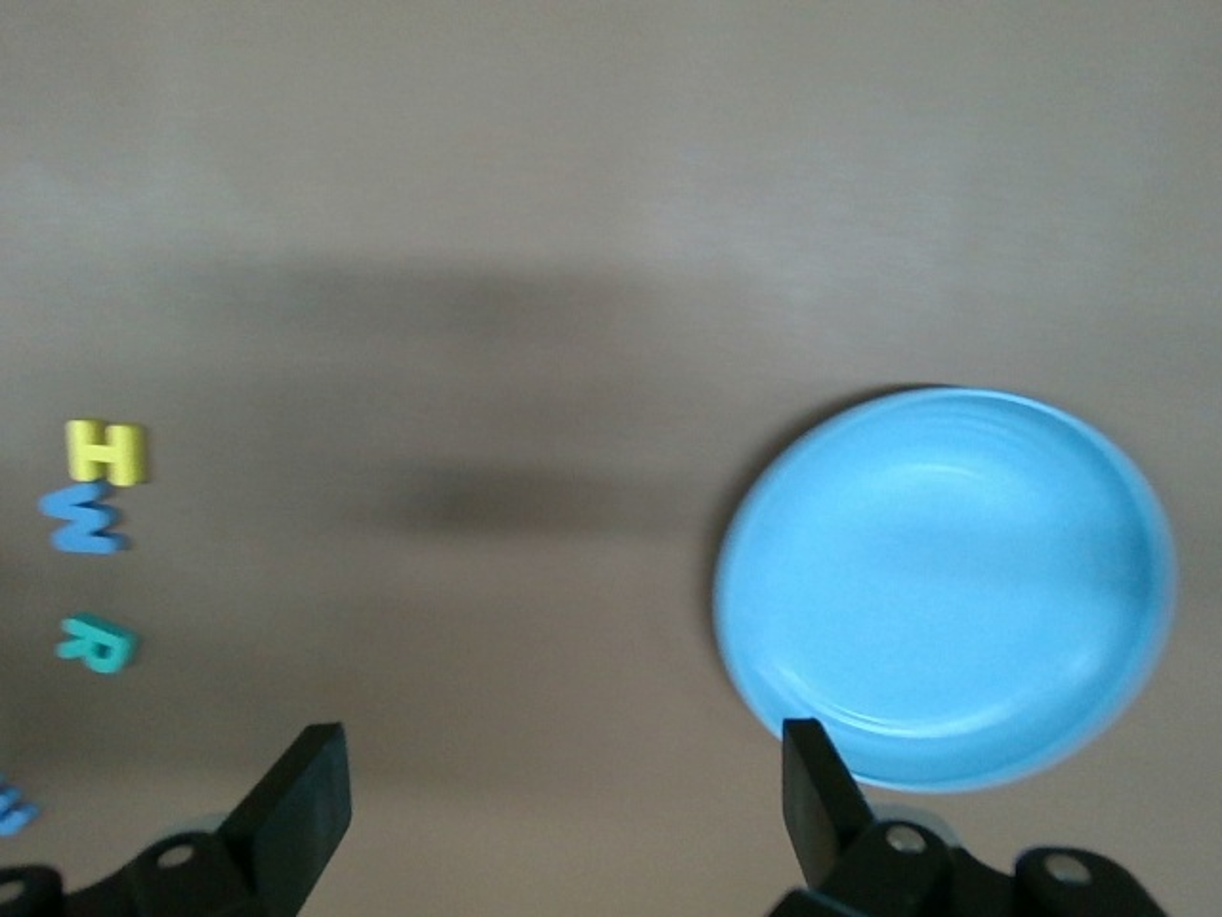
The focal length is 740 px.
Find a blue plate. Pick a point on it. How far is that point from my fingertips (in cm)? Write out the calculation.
Where the fingertips would meet: at (566, 730), depth ~ 16.4 cm
Blue plate: at (948, 564), depth ~ 35.0 cm
Ahead = object depth - fingertip depth = 35.0 - 16.4 = 18.6 cm
Right of the fingertips ~ 16.9 cm
Down from the fingertips ~ -1.1 cm
Total distance = sqrt(ahead**2 + right**2 + down**2) = sqrt(18.6**2 + 16.9**2 + (-1.1)**2) = 25.2 cm
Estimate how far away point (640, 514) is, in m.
0.361
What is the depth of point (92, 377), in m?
0.363
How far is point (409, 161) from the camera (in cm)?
33.0
